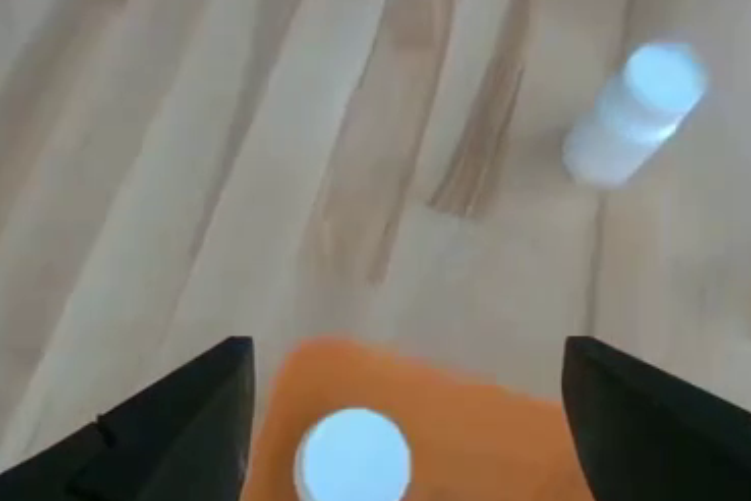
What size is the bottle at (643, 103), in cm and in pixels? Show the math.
True span ≈ 8.0 cm
Edge pixels: (575, 179), (690, 52)
Span in the image = √((690 - 575)² + (179 - 52)²) = 171 px
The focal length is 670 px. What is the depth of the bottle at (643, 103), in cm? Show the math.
Distance = focal length · true span / span in the image = 670 · 8.0 / 171 = 31.3 cm
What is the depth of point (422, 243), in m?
0.324
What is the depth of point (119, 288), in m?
0.301
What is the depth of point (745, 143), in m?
0.369
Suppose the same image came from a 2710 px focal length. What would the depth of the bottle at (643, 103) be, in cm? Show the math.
Distance = focal length · true span / span in the image = 2710 · 8.0 / 171 = 126.8 cm
